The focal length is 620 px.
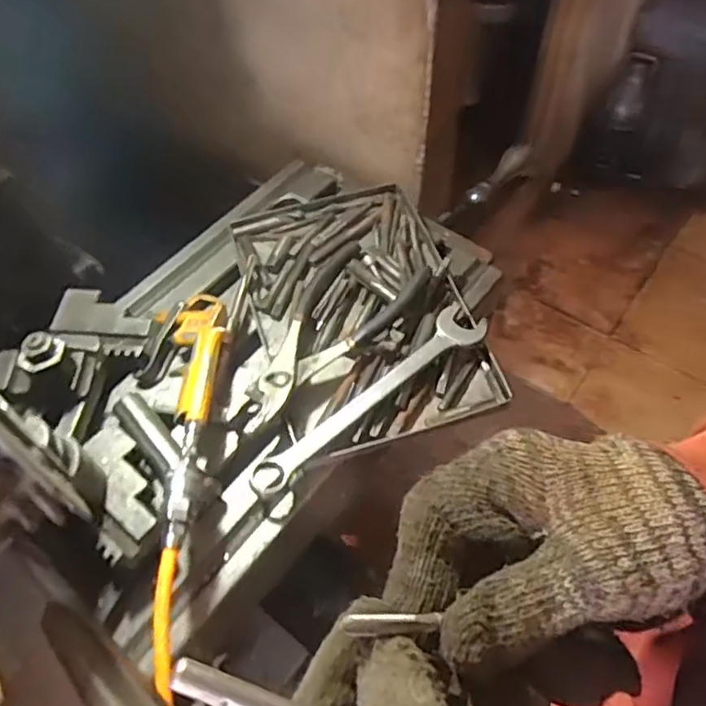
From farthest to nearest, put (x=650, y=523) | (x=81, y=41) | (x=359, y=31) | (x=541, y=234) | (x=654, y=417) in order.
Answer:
1. (x=541, y=234)
2. (x=654, y=417)
3. (x=81, y=41)
4. (x=359, y=31)
5. (x=650, y=523)

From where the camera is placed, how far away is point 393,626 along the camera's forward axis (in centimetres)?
23.4

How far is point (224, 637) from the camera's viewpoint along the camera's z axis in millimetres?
460

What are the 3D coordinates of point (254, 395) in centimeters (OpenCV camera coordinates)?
(-7.2, 3.1, 45.9)

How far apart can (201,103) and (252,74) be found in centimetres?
11.8

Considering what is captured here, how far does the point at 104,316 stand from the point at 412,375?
0.25 meters

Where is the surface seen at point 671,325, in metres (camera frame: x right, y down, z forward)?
(0.813, -0.070, 1.590)

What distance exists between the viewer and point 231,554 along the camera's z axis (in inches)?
16.58

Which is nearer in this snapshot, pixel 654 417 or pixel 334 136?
pixel 334 136

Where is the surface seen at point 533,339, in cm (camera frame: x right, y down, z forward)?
(44.2, -3.3, 152.5)

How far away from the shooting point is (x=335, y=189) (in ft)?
2.01

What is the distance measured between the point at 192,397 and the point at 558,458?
10.68 inches

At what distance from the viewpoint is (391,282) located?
53.0 cm

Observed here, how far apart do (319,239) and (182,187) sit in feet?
2.50

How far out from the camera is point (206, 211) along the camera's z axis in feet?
4.12

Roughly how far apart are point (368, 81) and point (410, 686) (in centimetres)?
91.2

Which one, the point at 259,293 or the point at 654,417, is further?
the point at 654,417

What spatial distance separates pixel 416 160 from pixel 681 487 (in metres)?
0.87

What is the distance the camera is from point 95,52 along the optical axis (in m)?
1.04

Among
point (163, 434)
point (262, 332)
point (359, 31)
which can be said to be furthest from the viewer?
point (359, 31)

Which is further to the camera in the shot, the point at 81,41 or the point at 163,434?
the point at 81,41

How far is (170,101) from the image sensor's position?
1.10m

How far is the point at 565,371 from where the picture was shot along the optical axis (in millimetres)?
1498
